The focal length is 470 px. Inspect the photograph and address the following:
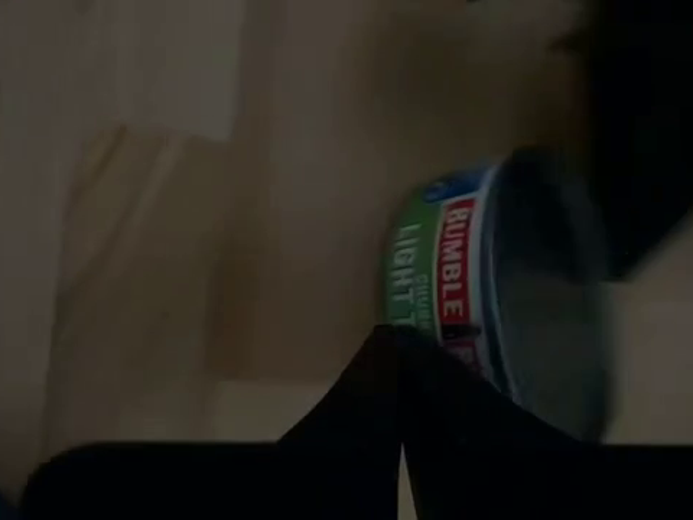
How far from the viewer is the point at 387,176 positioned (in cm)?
16.9

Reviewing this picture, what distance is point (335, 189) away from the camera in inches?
6.47

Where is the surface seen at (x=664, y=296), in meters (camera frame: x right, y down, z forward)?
(0.135, 0.016, 0.194)

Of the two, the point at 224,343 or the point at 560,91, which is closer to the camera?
the point at 224,343

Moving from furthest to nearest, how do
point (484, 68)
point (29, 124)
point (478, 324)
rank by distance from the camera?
point (484, 68), point (29, 124), point (478, 324)

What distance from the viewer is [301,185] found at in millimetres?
162

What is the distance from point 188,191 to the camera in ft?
0.505

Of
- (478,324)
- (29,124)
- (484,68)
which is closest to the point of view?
(478,324)

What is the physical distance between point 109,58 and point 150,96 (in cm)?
1.7

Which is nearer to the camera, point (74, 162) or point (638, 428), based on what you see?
point (74, 162)

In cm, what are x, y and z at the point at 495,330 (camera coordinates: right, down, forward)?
(3.8, 1.8, 11.7)

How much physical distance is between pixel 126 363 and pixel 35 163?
68mm

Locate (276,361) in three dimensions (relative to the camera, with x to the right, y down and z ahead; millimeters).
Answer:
(-24, 35, 159)

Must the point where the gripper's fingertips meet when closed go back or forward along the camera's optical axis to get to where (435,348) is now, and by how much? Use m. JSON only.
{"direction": "back", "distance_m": 0.019}

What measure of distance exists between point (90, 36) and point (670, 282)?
0.238 metres

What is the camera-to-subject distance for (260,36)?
0.160 m

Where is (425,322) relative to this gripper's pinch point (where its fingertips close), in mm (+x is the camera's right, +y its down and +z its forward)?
(9, -2, 19)

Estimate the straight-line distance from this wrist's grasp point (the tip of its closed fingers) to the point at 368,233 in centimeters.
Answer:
6.5

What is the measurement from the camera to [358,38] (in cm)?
16.7

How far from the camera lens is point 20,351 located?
142 mm

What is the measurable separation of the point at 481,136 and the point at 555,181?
0.131ft

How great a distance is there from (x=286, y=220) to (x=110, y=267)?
0.058 metres

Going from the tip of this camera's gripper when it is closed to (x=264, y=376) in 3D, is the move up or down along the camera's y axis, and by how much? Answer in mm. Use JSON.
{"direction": "down", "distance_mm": 20}

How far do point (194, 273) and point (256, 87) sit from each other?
0.066 meters

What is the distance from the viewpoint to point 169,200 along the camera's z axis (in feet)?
0.500

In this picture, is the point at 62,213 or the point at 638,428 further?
the point at 638,428

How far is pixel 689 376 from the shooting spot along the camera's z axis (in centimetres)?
19.7
